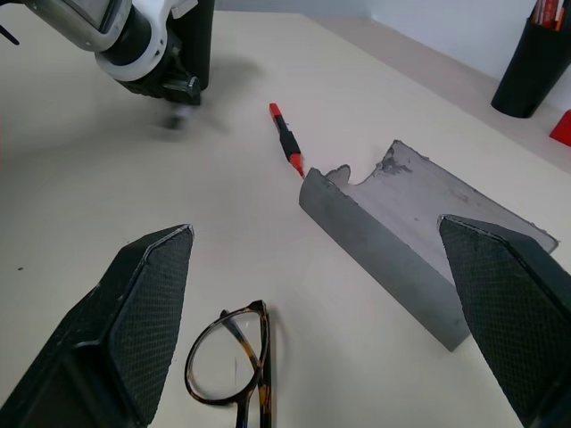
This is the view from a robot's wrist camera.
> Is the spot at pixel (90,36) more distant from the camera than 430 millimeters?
No
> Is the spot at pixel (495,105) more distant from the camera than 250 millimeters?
Yes
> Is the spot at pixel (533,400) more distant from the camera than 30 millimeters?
Yes
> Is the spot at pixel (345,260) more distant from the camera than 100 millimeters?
Yes
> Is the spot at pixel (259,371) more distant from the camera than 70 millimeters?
Yes
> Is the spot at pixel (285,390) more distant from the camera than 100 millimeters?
Yes
